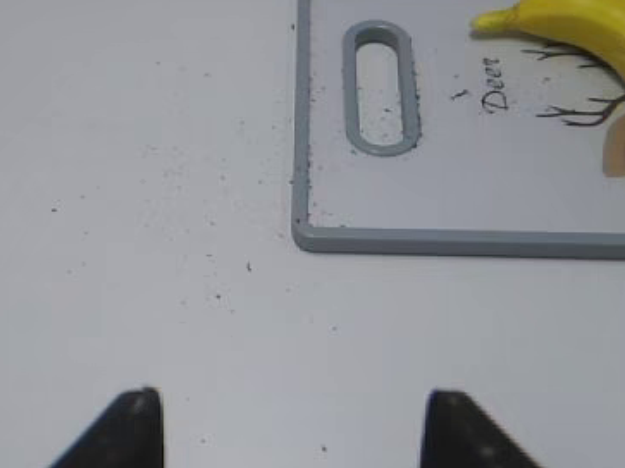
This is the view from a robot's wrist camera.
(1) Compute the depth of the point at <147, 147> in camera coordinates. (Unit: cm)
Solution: Approximately 46 cm
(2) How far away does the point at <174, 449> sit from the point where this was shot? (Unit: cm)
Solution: Approximately 35 cm
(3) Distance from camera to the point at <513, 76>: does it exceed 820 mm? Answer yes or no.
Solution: No
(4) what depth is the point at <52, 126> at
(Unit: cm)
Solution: Approximately 47 cm
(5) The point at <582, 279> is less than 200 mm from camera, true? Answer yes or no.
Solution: No
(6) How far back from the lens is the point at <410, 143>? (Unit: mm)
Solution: Approximately 451 mm
